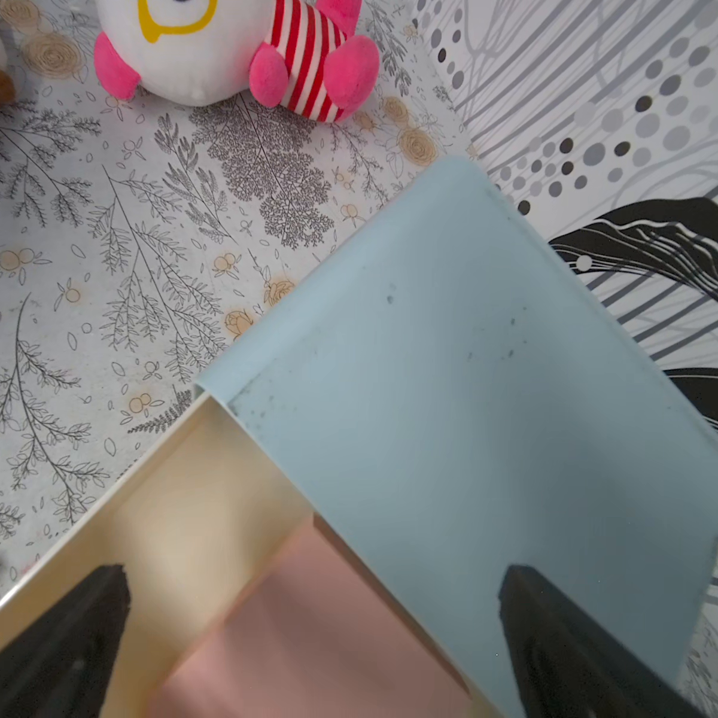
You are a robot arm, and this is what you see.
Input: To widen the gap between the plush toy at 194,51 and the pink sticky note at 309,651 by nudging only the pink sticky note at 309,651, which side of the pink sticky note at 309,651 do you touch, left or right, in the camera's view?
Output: left
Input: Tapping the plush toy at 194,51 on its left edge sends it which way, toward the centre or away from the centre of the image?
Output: toward the centre
